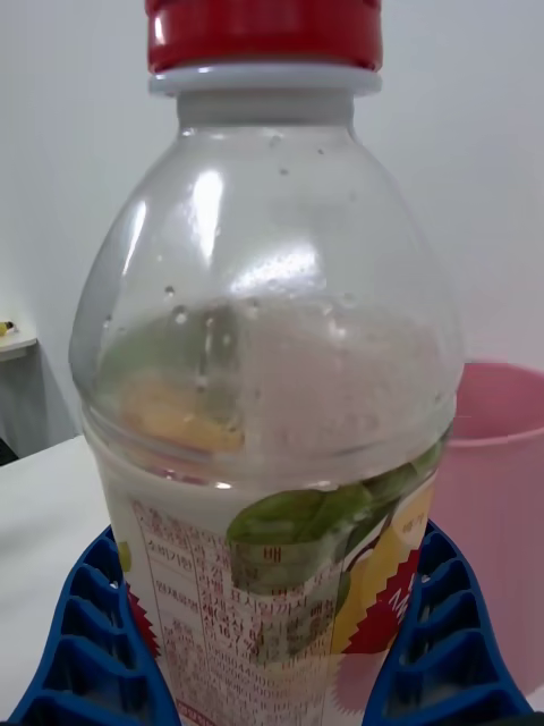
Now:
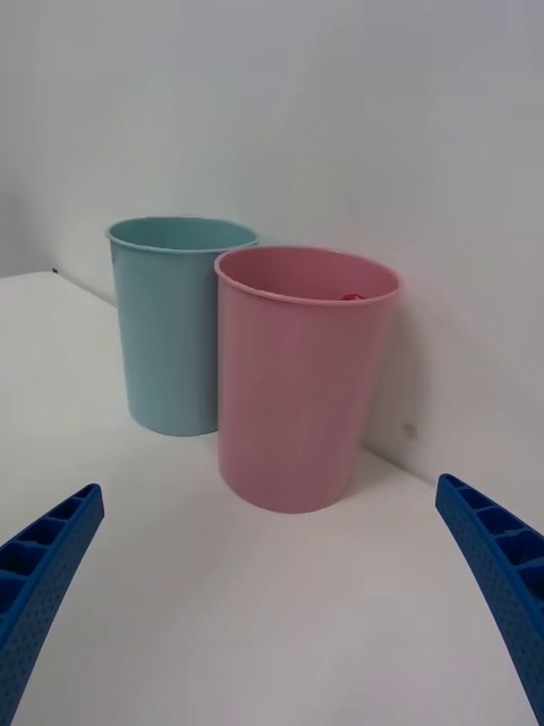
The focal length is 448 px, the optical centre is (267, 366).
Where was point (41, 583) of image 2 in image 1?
on the gripper
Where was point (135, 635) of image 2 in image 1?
out of view
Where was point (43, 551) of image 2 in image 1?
on the gripper
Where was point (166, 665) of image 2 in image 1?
out of view
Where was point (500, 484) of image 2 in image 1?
out of view
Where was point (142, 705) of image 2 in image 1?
out of view
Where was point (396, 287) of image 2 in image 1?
out of view
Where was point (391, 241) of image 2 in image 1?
[526, 335]
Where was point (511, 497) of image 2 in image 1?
out of view
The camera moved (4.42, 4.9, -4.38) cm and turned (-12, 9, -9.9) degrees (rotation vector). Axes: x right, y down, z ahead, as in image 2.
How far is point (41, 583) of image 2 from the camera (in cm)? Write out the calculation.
In image 1: it moves with the camera, so can't triangulate
Estimated depth ≈ 9.6 cm
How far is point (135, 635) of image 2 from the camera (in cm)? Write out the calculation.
In image 1: out of view, so can't triangulate
Estimated depth ≈ 32.1 cm
